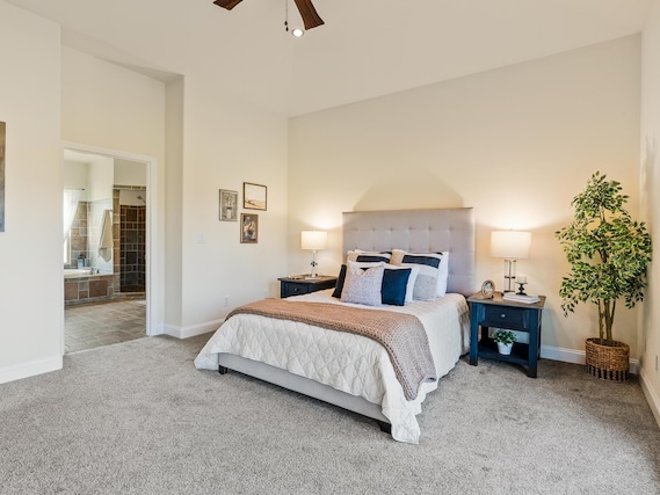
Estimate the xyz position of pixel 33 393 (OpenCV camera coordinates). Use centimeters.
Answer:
(-228, 112, 285)

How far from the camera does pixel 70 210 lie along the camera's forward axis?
24.9 ft

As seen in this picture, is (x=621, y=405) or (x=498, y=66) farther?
(x=498, y=66)

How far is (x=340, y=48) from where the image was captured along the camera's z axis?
4.45 meters

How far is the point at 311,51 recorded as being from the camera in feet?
15.3

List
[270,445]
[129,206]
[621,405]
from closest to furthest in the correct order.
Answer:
1. [270,445]
2. [621,405]
3. [129,206]

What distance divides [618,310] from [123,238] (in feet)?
26.8

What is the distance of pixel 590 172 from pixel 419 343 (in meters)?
2.47

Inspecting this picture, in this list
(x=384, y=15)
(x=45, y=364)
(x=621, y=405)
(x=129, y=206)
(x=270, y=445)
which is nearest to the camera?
(x=270, y=445)

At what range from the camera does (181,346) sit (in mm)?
4134

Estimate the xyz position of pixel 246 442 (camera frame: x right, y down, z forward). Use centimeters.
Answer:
(-50, 116, 222)

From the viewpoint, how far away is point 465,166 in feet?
14.0

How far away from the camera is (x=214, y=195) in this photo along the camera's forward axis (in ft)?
15.5

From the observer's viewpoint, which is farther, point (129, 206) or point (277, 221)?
point (129, 206)

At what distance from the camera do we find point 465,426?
7.99ft

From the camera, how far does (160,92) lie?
4.54 meters

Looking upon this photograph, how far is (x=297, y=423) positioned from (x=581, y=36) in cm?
415

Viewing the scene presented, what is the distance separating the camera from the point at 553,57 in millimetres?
3731

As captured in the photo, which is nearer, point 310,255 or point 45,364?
point 45,364

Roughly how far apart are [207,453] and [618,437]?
2.46 meters

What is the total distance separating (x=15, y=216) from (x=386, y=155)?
388 centimetres

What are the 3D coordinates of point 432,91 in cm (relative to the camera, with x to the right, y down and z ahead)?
(121, -185, 445)

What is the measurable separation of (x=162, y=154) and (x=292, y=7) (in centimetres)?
226
